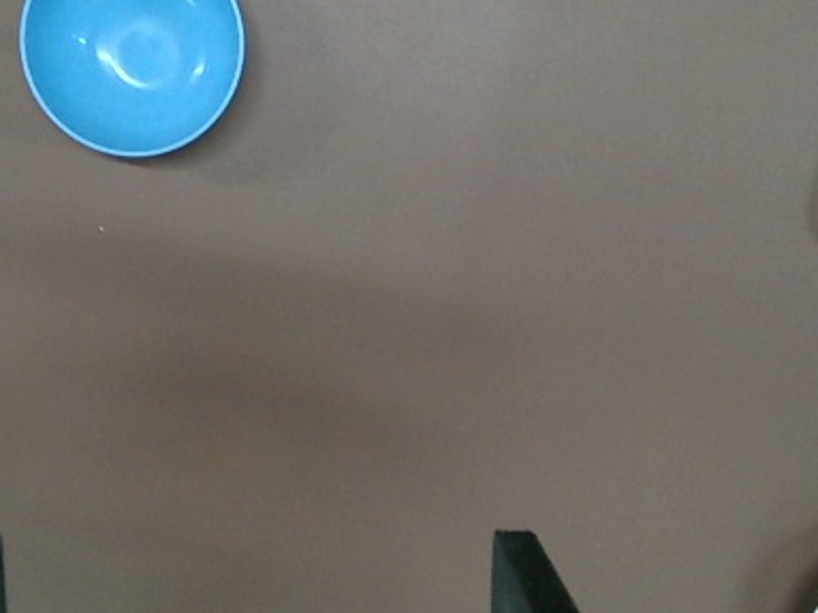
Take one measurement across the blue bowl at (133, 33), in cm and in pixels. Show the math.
Actual size ≈ 13.1 cm
Edge pixels: (22, 42), (242, 42)
Apparent size = 242 - 22 = 220 px
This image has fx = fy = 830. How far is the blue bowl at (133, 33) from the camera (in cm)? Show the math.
Distance = focal length × actual size / apparent size = 830 × 13.1 / 220 = 49.4 cm
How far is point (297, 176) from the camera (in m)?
0.552
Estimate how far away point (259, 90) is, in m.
0.544
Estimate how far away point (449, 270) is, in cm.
56.0
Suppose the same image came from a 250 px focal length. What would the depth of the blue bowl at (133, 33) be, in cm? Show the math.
Distance = focal length × actual size / apparent size = 250 × 13.1 / 220 = 14.9 cm
